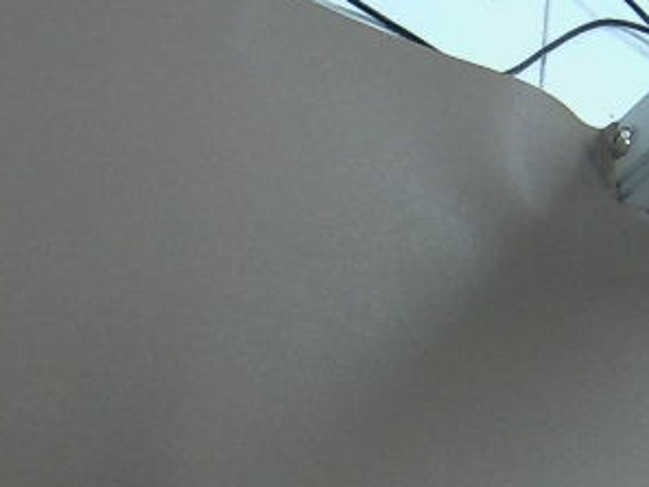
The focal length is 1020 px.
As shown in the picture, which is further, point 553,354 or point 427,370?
point 553,354

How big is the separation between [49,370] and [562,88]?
382 mm

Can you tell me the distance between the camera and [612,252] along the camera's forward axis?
31.8 centimetres

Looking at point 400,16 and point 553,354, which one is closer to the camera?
point 553,354

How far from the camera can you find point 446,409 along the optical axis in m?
0.26

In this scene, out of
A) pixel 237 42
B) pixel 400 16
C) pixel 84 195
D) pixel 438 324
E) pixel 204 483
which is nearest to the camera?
pixel 204 483

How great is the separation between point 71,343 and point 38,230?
31 mm

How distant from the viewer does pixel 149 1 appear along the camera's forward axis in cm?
29.5

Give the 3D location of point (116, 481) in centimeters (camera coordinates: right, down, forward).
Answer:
(-4.5, 5.1, 21.4)

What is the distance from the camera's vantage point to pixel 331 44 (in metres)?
0.32

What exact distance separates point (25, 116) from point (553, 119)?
0.560 feet

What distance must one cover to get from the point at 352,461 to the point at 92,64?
0.13 m

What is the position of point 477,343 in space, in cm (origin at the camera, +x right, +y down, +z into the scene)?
(4.1, 2.7, 27.8)

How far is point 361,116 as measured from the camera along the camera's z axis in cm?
30.6

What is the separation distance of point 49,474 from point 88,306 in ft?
0.14

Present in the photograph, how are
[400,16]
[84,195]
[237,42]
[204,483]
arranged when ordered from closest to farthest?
1. [204,483]
2. [84,195]
3. [237,42]
4. [400,16]

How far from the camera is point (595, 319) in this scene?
0.30 metres

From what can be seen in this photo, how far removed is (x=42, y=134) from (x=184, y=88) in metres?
0.04

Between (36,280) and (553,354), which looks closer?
(36,280)

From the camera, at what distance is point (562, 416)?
277mm

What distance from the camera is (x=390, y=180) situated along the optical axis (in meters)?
0.30

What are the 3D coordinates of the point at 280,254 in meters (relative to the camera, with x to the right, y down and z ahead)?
(-0.011, 0.003, 0.266)

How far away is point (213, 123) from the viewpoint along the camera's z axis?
0.28m
